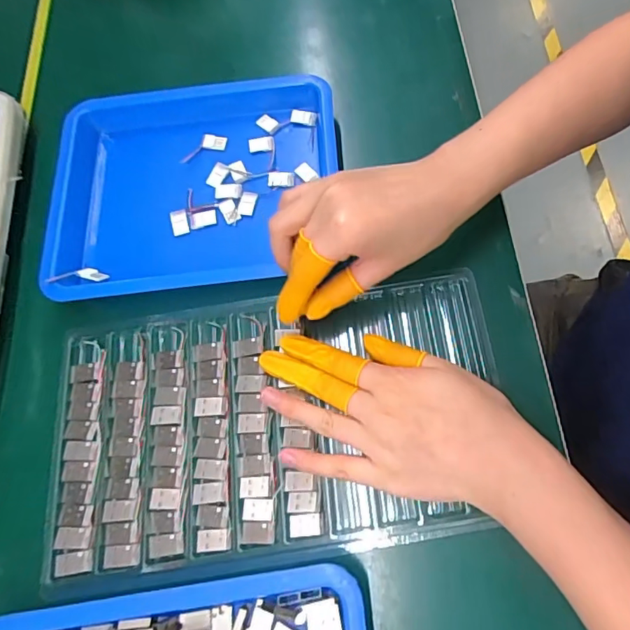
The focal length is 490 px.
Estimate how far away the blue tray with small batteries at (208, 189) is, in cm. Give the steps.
Edges: (49, 202), (339, 168)
Physical size ≈ 22.6 cm
Size in pixels = √((339 − 49)² + (202 − 168)²) = 292 px
Distance from the camera = focal length × physical size ÷ size in pixels = 490 × 22.6 ÷ 292 = 37.9 cm
